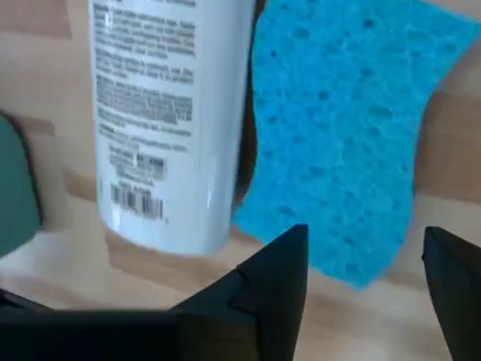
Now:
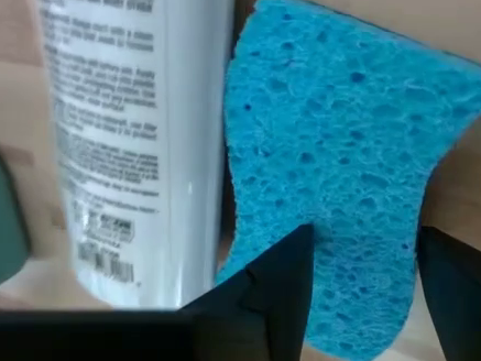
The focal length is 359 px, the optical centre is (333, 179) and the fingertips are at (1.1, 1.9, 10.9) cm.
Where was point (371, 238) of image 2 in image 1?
[376, 163]
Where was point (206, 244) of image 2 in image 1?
[227, 183]
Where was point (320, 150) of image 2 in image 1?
[335, 87]
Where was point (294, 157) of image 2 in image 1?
[312, 96]
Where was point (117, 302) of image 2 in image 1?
[145, 240]
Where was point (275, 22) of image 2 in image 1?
out of view
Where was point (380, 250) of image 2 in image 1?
[383, 173]
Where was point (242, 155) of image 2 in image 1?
[266, 97]
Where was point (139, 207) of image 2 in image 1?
[172, 146]
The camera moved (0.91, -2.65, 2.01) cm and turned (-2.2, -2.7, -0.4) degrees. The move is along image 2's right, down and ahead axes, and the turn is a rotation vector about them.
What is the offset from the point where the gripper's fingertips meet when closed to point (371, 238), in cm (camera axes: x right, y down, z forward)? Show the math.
Match in image 1: (376, 163)
Lens distortion: small
With the camera's turn undone = (376, 163) rotated by (2.2, 2.7, 0.4) degrees = (394, 149)
Parallax in y = 149 - 238 = -89 px
Pixels from centre = 149 - 179 = -30 px
Depth = (focal length · move down - pixels from centre · move ahead) / parallax = (359 · (-2.65) - (-30) · 2.01) / (-89) = (-951.35 - (-60.3)) / (-89) = -891.05 / (-89) = 10.0 cm
Right of the camera = (x - centre x) · depth / focal length = (371 - 333) · 10.0 / 359 = 1.1 cm
Down from the camera = (y - centre y) · depth / focal length = (238 - 179) · 10.0 / 359 = 1.6 cm
From the fingertips = (right, down, depth) - fingertips = (1.1, 1.6, 10.0) - (1.1, 1.9, 10.9) = (0.0, -0.3, -0.9) cm
Between the fingers? yes
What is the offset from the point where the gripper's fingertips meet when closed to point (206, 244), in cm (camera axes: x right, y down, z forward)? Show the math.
Match in image 1: (227, 183)
Lens distortion: small
With the camera's turn undone = (227, 183) rotated by (2.2, 2.7, 0.4) degrees = (245, 169)
Parallax in y = 169 - 244 = -75 px
Pixels from centre = 169 - 179 = -10 px
Depth = (focal length · move down - pixels from centre · move ahead) / parallax = (359 · (-2.65) - (-10) · 2.01) / (-75) = (-951.35 - (-20.1)) / (-75) = -931.25 / (-75) = 12.4 cm
Right of the camera = (x - centre x) · depth / focal length = (206 - 333) · 12.4 / 359 = -4.4 cm
Down from the camera = (y - centre y) · depth / focal length = (244 - 179) · 12.4 / 359 = 2.2 cm
From the fingertips = (right, down, depth) - fingertips = (-4.4, 2.2, 12.4) - (1.1, 1.9, 10.9) = (-5.5, 0.3, 1.5) cm
Between the fingers? no
